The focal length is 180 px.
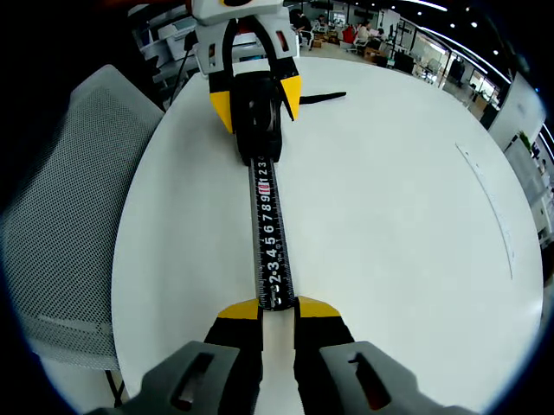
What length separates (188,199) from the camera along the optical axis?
0.552 ft

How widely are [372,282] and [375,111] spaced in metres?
0.27

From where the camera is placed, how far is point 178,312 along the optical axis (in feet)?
0.39

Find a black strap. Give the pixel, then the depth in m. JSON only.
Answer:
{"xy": [320, 97], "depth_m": 0.247}

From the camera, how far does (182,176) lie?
7.23 inches

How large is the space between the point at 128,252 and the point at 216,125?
0.20 m

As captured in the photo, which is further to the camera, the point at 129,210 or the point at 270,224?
the point at 129,210

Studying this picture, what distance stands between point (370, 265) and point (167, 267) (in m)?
0.17

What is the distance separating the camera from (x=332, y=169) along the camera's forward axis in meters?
0.18

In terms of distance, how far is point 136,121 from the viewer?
225 millimetres

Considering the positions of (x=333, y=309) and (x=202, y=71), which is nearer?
(x=333, y=309)

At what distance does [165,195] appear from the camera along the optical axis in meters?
0.17

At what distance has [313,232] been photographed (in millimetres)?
149

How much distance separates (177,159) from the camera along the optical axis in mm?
198

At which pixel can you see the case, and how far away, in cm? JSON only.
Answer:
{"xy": [257, 108], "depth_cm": 14.0}

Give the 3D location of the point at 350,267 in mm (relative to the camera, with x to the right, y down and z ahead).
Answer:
(56, 42, 133)

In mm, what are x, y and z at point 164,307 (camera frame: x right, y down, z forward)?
(-98, 80, 118)

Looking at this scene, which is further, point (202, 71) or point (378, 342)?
point (202, 71)
